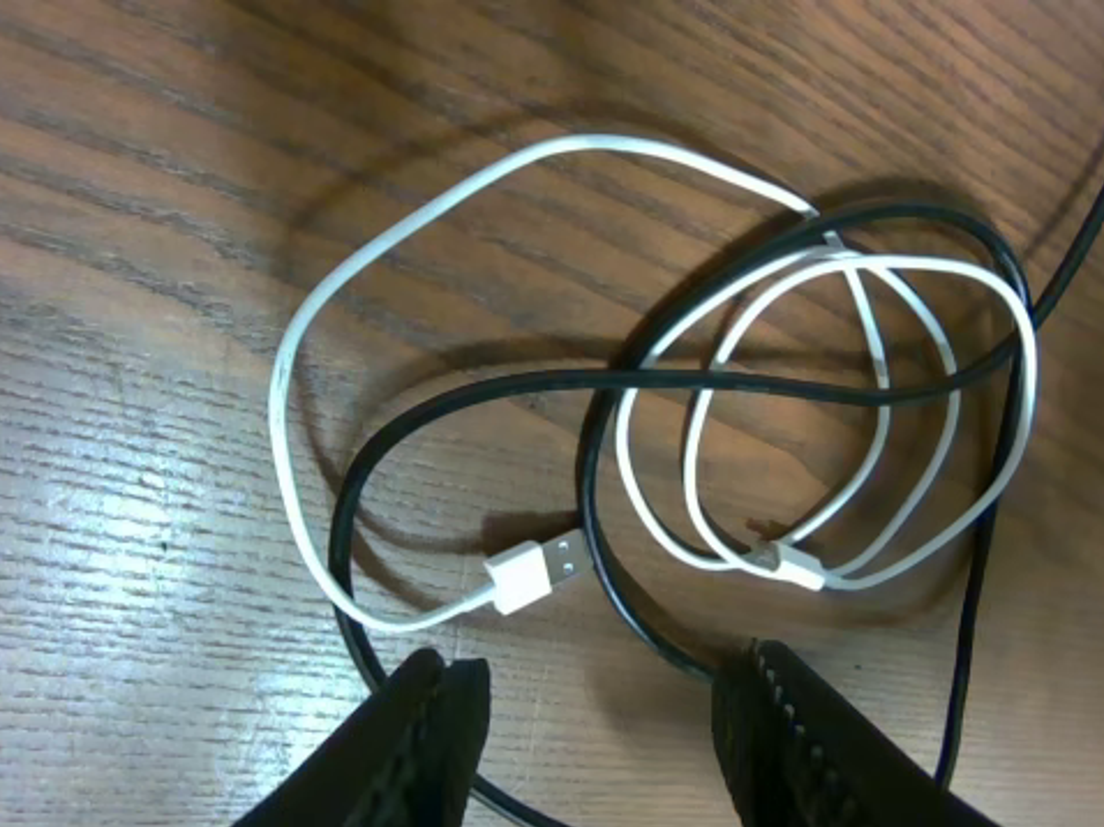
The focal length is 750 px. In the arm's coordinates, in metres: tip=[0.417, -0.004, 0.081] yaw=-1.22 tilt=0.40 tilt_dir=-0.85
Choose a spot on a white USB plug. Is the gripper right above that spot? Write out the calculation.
White USB plug: pixel (536, 569)
Where the gripper would land: (446, 450)
Gap right in the picture ≈ 0.018 m
Gap up in the picture ≈ -0.029 m
Picture right, in the arm's axes = (cos(yaw), sin(yaw)) = (cos(-1.22), sin(-1.22)) = (0.344, -0.939)
Picture up, in the arm's axes = (-sin(yaw), cos(yaw)) = (0.939, 0.344)
Move = gap right · picture right + gap up · picture up = 0.018 · (0.344, -0.939) + (-0.029) · (0.939, 0.344) = (-0.021, -0.027) m
New position = tip + move = (0.417, -0.004) + (-0.021, -0.027) = (0.396, -0.031) m
Distance to move = √((-0.021)² + (-0.027)²) = 0.034 m
Lined up (within 0.02 m)? 0.034 ≥ 0.02, so no
